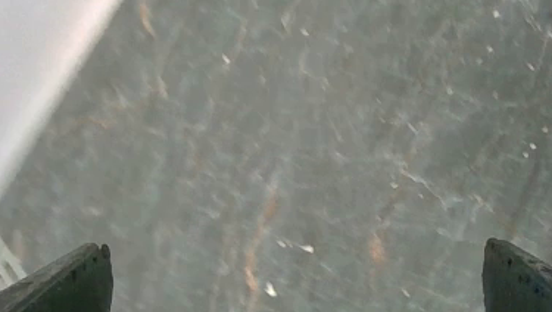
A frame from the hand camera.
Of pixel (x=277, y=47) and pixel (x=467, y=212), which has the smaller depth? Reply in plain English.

Pixel (x=467, y=212) sits closer.

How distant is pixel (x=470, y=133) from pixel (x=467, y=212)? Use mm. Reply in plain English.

Straight line: 57 millimetres.

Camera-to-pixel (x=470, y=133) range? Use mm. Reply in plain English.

I'd estimate 449 millimetres.

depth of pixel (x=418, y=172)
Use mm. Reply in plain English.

Roughly 464 millimetres from the viewpoint.

